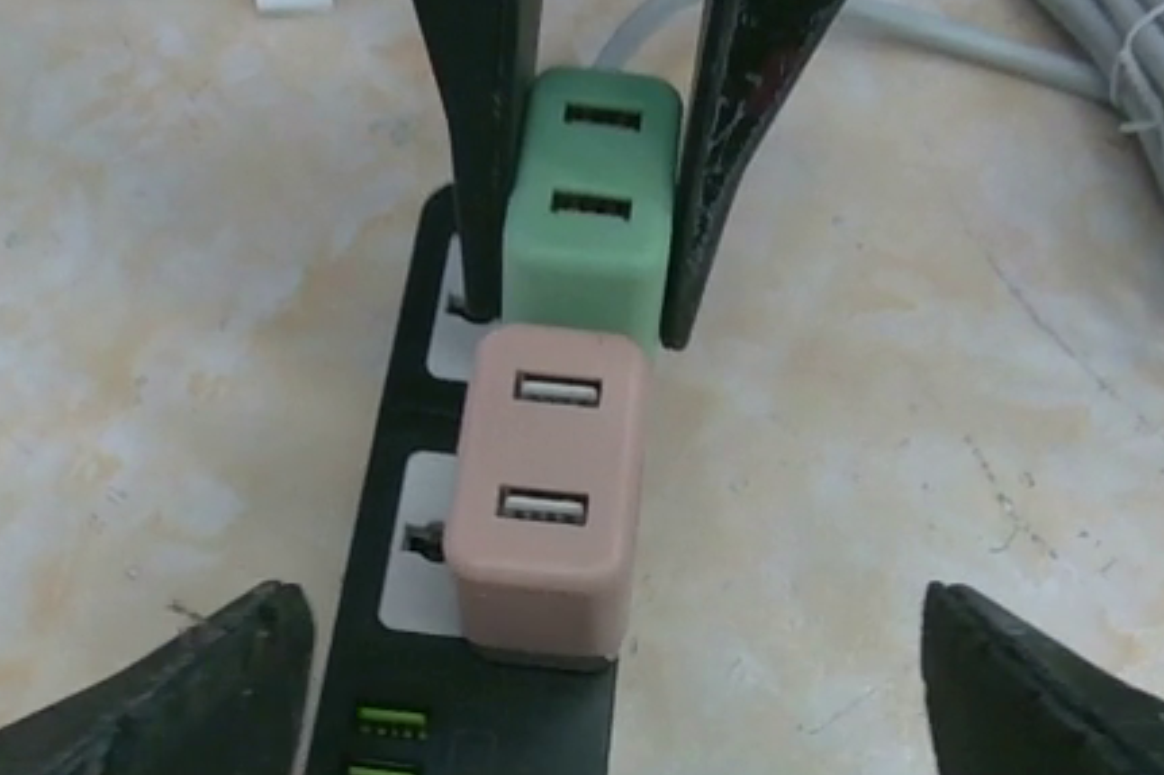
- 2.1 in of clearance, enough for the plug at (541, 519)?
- Yep
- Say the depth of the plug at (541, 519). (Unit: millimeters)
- 157 mm
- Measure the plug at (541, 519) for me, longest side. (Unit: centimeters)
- 5 cm
